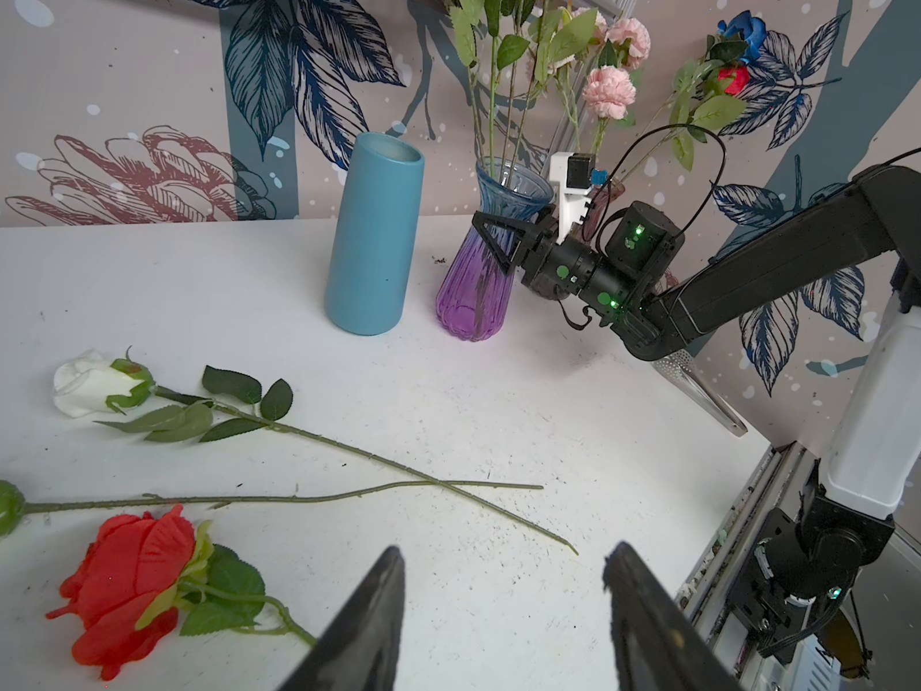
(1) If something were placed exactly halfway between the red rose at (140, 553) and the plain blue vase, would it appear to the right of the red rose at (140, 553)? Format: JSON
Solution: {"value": "yes"}
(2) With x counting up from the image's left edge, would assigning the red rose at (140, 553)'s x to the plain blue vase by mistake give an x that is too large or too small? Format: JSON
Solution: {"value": "too small"}
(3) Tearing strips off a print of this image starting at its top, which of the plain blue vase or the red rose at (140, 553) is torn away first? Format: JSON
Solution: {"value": "the plain blue vase"}
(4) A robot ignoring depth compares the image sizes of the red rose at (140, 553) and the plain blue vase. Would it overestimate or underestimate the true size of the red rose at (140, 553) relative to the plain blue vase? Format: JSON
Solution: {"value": "overestimate"}
